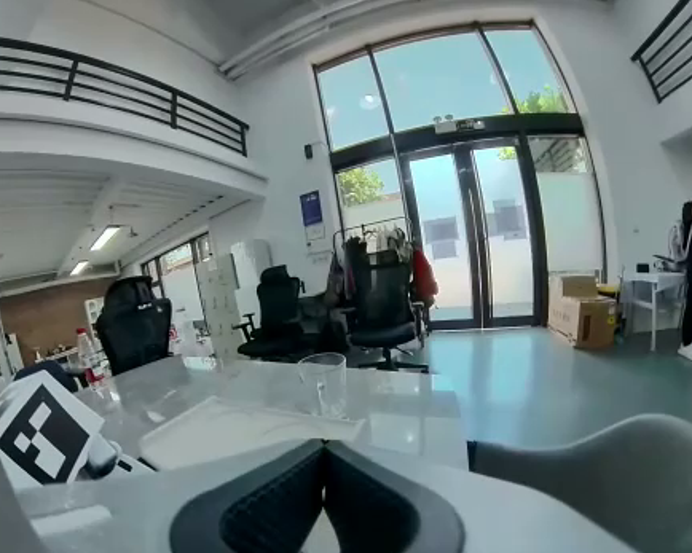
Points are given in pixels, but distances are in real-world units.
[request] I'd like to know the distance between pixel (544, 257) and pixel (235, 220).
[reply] 4.389 meters.
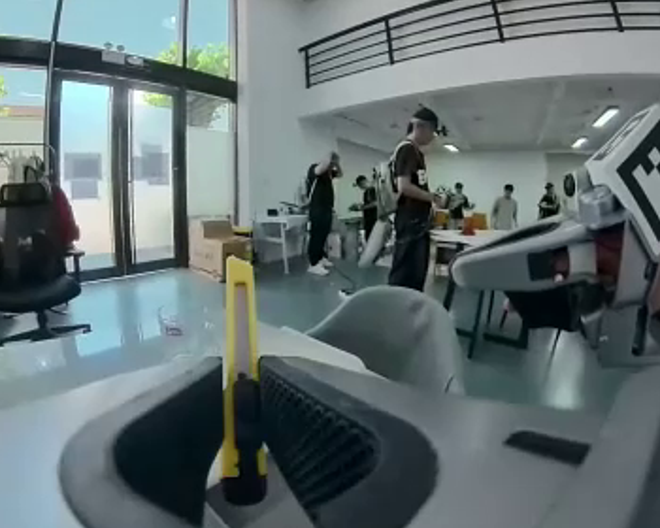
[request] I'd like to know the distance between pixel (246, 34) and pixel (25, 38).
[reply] 2.881 meters.
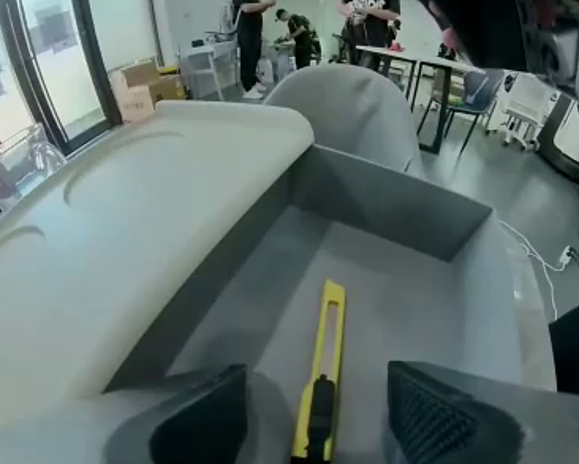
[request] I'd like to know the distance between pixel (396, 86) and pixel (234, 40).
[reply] 3.228 meters.
